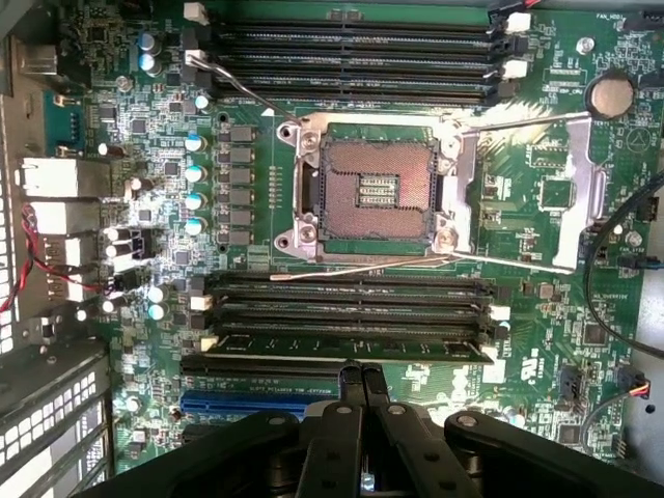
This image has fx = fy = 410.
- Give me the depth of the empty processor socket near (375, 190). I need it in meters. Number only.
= 0.209
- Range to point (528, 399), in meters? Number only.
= 0.223
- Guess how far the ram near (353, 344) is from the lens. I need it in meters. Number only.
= 0.208
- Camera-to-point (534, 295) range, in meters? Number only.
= 0.215
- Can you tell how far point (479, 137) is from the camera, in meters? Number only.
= 0.204
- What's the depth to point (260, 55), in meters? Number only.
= 0.200
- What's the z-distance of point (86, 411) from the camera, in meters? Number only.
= 0.205
